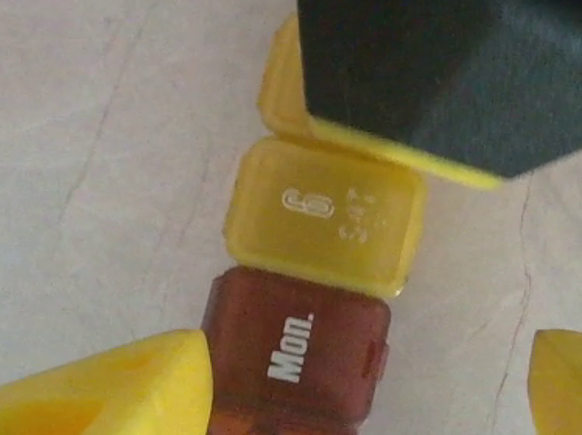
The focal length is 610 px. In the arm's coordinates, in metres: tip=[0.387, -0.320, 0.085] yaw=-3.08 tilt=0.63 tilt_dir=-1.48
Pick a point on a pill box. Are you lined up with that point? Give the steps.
Pill box: pixel (329, 215)
Going straight down, the gripper lands at: (373, 327)
Error right in the picture ≈ -0.010 m
Error up in the picture ≈ 0.024 m
Picture right, in the arm's axes = (cos(yaw), sin(yaw)) = (cos(-3.08), sin(-3.08)) = (-0.998, -0.062)
Picture up, in the arm's axes = (-sin(yaw), cos(yaw)) = (0.062, -0.998)
Move = error right · picture right + error up · picture up = -0.010 · (-0.998, -0.062) + 0.024 · (0.062, -0.998) = (0.011, -0.023) m
Goal = tip + move = (0.387, -0.320) + (0.011, -0.023) = (0.398, -0.343) m
Distance to move = √(0.011² + (-0.023)²) = 0.025 m
Lined up (within 0.02 m)? 0.025 ≥ 0.02, so no
